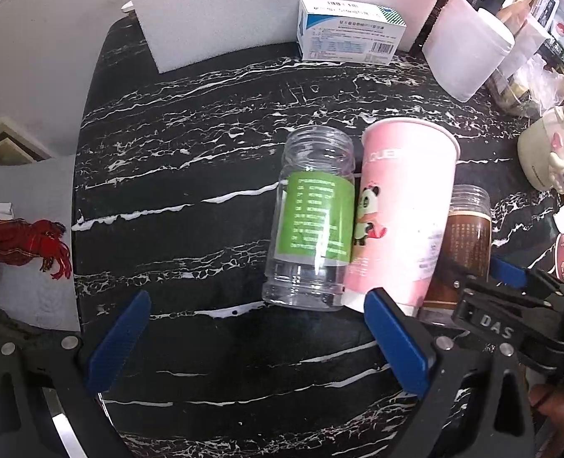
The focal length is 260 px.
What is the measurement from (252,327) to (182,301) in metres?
0.06

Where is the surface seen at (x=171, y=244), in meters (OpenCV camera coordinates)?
(-0.097, 0.015, 0.213)

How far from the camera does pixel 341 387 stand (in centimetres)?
19.6

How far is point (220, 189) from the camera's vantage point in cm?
22.5

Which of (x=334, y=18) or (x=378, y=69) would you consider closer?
(x=334, y=18)

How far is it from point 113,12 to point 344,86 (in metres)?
0.43

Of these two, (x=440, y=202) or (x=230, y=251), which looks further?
(x=230, y=251)

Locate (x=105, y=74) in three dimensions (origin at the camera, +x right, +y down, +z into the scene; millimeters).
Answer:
(-246, -217, 250)

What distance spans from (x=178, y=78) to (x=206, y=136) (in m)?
0.10

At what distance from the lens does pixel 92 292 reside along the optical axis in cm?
19.8

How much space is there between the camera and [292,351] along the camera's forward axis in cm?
20.1

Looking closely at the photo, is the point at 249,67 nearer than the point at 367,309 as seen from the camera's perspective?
No

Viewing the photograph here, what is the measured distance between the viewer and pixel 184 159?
22.9 centimetres

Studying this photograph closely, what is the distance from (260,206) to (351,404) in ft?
0.67

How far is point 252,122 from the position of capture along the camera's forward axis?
0.787 feet

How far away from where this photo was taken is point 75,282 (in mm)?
199

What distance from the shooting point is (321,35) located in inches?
8.70

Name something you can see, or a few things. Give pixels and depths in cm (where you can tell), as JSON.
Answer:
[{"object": "black marble table", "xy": [188, 177], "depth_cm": 22.6}, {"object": "clear brown-label jar", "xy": [466, 231]}, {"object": "white canister", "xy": [468, 56]}, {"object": "grey cloth", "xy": [25, 202]}, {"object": "pink paper cup", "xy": [401, 214], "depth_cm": 15.4}, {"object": "clear green-label jar", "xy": [311, 227]}]
